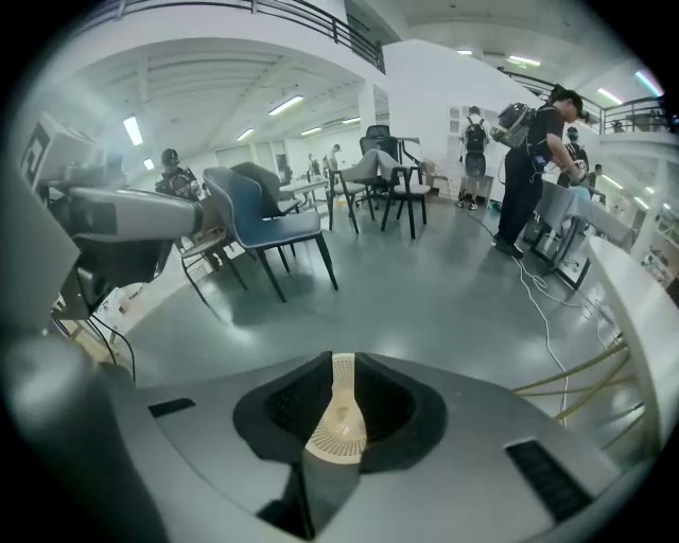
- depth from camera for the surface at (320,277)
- Estimated at 1172 millimetres.
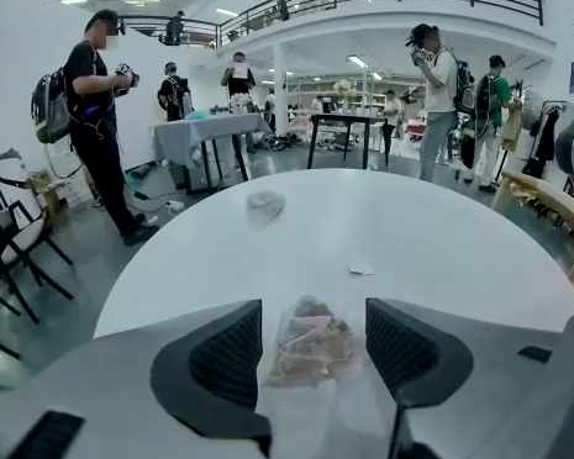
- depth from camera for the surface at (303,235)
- Estimated at 216 millimetres.
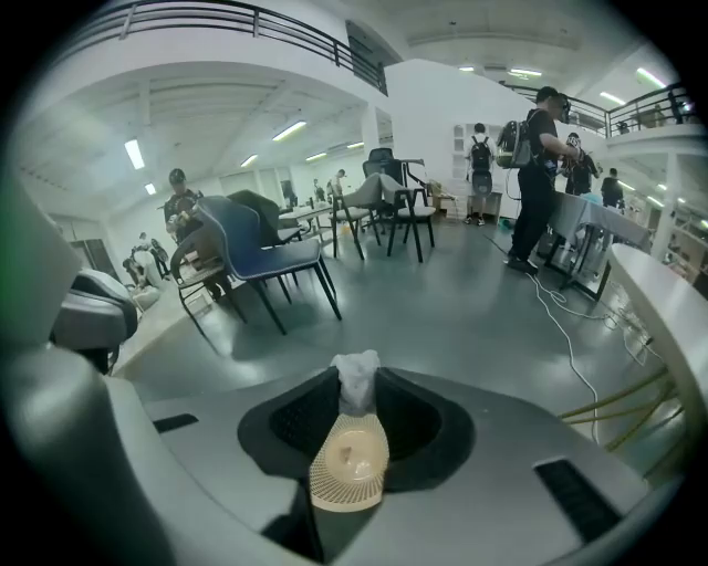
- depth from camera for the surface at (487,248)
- Estimated at 1708 millimetres.
